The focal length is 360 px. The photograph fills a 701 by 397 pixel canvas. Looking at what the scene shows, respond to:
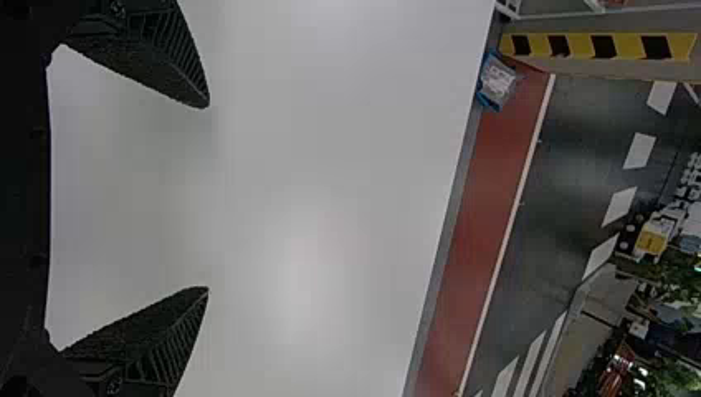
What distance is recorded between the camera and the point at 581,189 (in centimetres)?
397.6

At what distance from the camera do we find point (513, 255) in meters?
3.06

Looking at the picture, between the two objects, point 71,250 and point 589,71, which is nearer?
point 71,250

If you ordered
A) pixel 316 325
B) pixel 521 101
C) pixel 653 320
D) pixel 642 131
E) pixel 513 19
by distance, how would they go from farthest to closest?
pixel 653 320 > pixel 642 131 > pixel 521 101 > pixel 513 19 > pixel 316 325

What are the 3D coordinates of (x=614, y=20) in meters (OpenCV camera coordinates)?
(1.160, -0.776, 1.560)

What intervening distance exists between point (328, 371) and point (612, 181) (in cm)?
592.0

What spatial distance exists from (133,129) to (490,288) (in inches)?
113.89

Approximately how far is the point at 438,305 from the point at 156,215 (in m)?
2.63

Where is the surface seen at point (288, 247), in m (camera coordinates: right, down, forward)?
(-0.053, 0.043, 0.306)

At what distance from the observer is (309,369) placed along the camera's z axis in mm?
377

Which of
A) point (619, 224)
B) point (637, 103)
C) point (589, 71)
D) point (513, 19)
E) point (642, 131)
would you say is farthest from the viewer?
point (619, 224)

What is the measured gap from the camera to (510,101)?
225.9cm

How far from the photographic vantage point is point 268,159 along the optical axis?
26.8 cm

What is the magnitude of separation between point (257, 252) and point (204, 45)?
0.15m

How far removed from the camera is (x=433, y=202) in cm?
44.2

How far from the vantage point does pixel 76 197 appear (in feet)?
0.64

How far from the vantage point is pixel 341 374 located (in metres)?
0.42

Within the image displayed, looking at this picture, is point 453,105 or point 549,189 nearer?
point 453,105

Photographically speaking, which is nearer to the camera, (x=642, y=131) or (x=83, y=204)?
(x=83, y=204)

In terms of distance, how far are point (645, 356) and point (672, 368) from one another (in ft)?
1.62

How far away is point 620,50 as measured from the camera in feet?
5.17

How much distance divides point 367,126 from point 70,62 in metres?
0.22

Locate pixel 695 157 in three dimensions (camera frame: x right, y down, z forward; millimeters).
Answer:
(9595, -1087, 9885)
